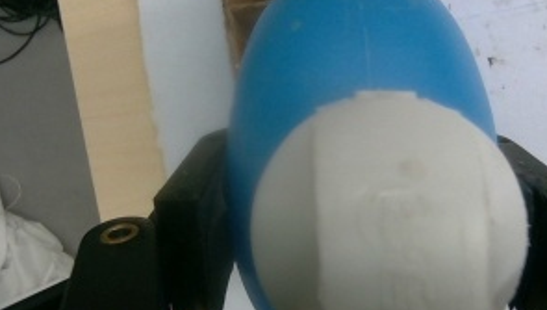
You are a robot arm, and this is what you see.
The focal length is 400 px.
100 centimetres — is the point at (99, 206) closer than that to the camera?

yes

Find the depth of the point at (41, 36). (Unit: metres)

About 1.160 metres.

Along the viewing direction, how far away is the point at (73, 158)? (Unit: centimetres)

About 117.0 centimetres from the camera.

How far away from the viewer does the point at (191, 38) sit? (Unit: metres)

Close to 0.376 metres.

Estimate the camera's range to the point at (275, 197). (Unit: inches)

Roughly 2.5 inches.

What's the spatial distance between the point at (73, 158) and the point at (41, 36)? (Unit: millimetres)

It's about 347 millimetres.

